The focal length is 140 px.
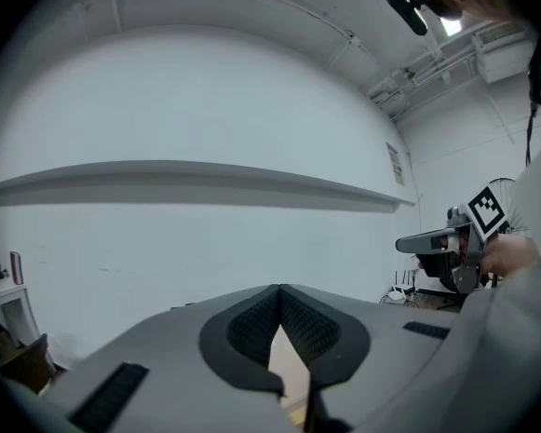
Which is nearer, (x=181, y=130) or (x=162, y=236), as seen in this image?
(x=181, y=130)

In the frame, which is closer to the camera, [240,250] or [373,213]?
[240,250]

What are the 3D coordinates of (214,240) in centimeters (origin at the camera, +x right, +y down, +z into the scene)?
(-28.7, 12.4, 69.1)

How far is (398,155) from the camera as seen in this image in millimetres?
1485

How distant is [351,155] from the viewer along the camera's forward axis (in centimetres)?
94.6

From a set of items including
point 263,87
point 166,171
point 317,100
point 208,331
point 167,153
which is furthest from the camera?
point 317,100

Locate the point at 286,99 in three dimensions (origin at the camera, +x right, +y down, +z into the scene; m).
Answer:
(0.097, -0.783, 0.771)

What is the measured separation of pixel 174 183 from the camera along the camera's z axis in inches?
25.36

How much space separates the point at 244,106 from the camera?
2.144 ft

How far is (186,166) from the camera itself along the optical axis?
0.575m

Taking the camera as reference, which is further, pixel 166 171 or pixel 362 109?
pixel 362 109

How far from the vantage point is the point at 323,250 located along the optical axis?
3.064 feet

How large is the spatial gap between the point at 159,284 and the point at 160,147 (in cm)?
64.4

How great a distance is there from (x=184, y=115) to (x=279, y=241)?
0.843 metres

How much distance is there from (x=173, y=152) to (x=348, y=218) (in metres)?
1.237

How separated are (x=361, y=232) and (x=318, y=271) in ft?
1.921

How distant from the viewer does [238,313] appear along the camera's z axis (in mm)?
69

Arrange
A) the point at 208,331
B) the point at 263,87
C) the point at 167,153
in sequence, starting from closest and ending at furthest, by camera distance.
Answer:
the point at 208,331 → the point at 167,153 → the point at 263,87

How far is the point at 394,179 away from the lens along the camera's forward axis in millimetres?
1261

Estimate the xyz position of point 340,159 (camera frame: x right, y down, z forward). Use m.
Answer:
(0.489, -0.404, 0.884)

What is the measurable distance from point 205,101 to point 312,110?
717 millimetres

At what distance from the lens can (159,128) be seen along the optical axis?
490 mm

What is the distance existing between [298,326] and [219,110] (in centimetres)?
85.7
